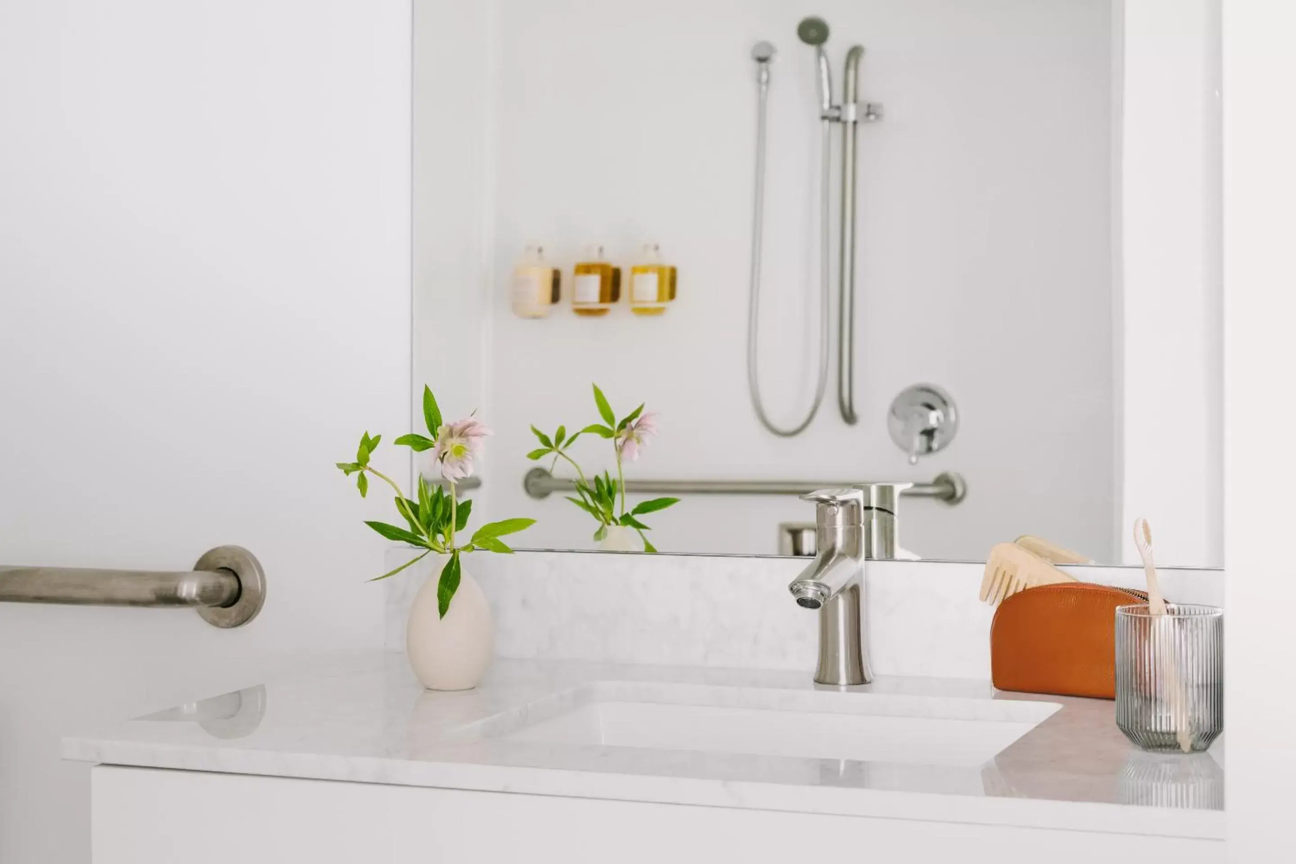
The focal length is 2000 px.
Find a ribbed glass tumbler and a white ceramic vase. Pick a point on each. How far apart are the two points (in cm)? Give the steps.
Ribbed glass tumbler: pixel (1169, 677), depth ~ 149.3 cm
White ceramic vase: pixel (450, 635), depth ~ 176.1 cm
Offset across the image ~ 56.4 cm
Depth offset = 176.1 - 149.3 = 26.8 cm
Straight-line distance = sqrt(offset across the image**2 + depth offset**2) = sqrt(56.4**2 + 26.8**2) = 62.4 cm
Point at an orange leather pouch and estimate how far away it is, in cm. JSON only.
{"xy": [1059, 640], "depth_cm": 170.7}
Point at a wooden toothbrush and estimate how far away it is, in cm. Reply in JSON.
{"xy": [1163, 650], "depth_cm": 150.1}
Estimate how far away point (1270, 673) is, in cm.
135.5
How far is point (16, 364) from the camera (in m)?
2.147
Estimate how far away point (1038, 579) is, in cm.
175.5
